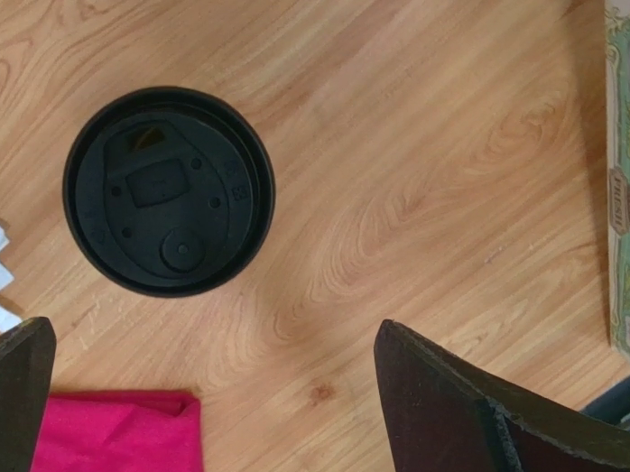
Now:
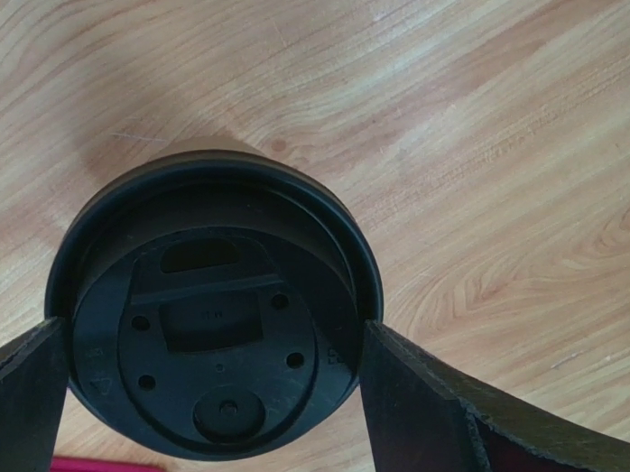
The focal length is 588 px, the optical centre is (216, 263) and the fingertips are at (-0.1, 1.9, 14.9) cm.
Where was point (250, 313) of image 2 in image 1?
[181, 177]
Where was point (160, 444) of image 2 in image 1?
[144, 278]
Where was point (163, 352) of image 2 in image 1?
[133, 209]
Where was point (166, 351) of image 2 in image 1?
[134, 208]
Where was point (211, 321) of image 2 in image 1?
[157, 185]
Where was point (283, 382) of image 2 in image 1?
[211, 220]
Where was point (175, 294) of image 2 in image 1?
[133, 167]
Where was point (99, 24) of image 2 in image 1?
[93, 57]
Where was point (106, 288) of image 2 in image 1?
[90, 169]
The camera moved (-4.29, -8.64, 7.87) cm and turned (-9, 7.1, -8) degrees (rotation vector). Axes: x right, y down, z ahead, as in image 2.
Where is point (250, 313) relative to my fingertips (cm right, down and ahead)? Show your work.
Match in image 1: (181, 177)
Lens distortion: small
Without the rotation = (181, 177) rotated by (9, -7.1, 8) degrees = (124, 68)
Shift in y = 68 − 313 = -245 px
Pixels from centre = 68 − 263 = -195 px
Depth = (focal length × move down − pixels from centre × move ahead) / shift = (588 × (-8.64) − (-195) × 7.87) / (-245) = (-5080.32 − (-1534.65)) / (-245) = -3545.67 / (-245) = 14.5 cm
Right of the camera = (x − centre x) × depth / focal length = (250 − 216) × 14.5 / 588 = 0.8 cm
Down from the camera = (y − centre y) × depth / focal length = (313 − 263) × 14.5 / 588 = 1.2 cm
From the fingertips = (right, down, depth) − fingertips = (0.8, 1.2, 14.5) − (-0.1, 1.9, 14.9) = (0.9, -0.7, -0.4) cm
Between the fingers? yes
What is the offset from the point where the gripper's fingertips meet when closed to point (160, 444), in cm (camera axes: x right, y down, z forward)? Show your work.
Match in image 1: (144, 278)
Lens distortion: small
Without the rotation = (144, 278) rotated by (9, -7.1, 8) degrees = (73, 169)
Shift in y = 169 − 444 = -275 px
Pixels from centre = 169 − 263 = -94 px
Depth = (focal length × move down − pixels from centre × move ahead) / shift = (588 × (-8.64) − (-94) × 7.87) / (-275) = (-5080.32 − (-739.78)) / (-275) = -4340.54 / (-275) = 15.8 cm
Right of the camera = (x − centre x) × depth / focal length = (160 − 216) × 15.8 / 588 = -1.5 cm
Down from the camera = (y − centre y) × depth / focal length = (444 − 263) × 15.8 / 588 = 4.9 cm
From the fingertips = (right, down, depth) − fingertips = (-1.5, 4.9, 15.8) − (-0.1, 1.9, 14.9) = (-1.4, 3.0, 0.9) cm
Between the fingers? no
